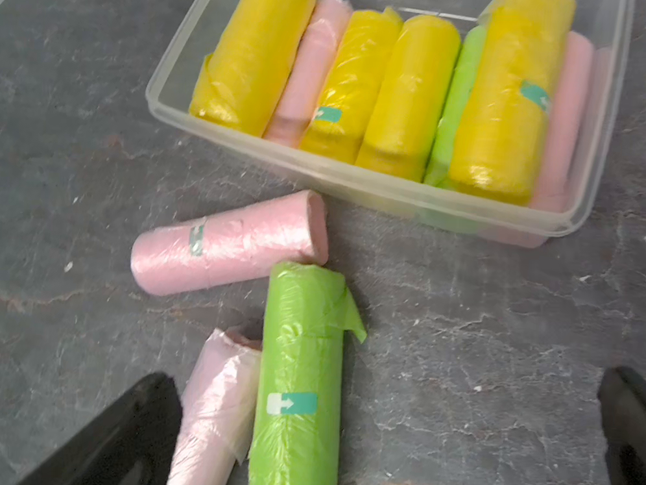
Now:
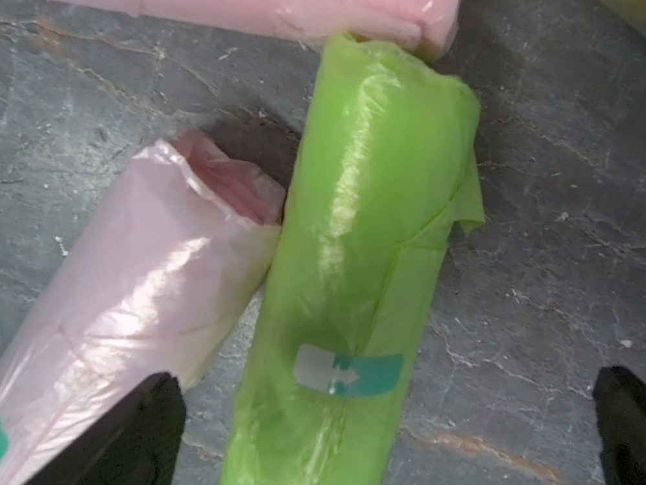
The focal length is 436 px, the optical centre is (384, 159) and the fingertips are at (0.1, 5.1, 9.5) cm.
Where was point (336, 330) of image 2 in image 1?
[281, 382]
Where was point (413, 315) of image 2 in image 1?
[318, 371]
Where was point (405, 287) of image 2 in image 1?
[311, 357]
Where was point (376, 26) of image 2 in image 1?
[284, 257]
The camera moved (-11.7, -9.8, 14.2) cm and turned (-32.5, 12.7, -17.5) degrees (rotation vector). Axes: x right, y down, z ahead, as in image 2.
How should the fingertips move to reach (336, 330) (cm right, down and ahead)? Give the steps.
Same point in image 1: (281, 382)
Lens distortion: small
With the camera's turn undone = (281, 382) rotated by (32.5, -12.7, 17.5) degrees = (160, 72)
Shift in y = 72 - 330 = -258 px
Pixels from centre = 72 - 159 = -87 px
Depth = (focal length · move down - pixels from centre · move ahead) / shift = (436 · (-9.8) - (-87) · 14.2) / (-258) = (-4272.8 - (-1235.4)) / (-258) = -3037.4 / (-258) = 11.8 cm
Right of the camera ≈ -1.3 cm
Down from the camera ≈ 4.3 cm
Offset = (right, down, depth) - fingertips = (-1.3, 4.3, 11.8) - (0.1, 5.1, 9.5) = (-1.4, -0.8, 2.3) cm
Is that point where the fingertips would close? no
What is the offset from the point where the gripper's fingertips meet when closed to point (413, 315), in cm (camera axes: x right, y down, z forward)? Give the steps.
Same point in image 1: (318, 371)
Lens distortion: small, but non-square pixels can throw off triangulation
Estimated depth ≈ 11.6 cm
Right of the camera ≈ 0.8 cm
Down from the camera ≈ 3.9 cm
Offset = (right, down, depth) - fingertips = (0.8, 3.9, 11.6) - (0.1, 5.1, 9.5) = (0.7, -1.2, 2.1) cm
Is that point where the fingertips would close? no
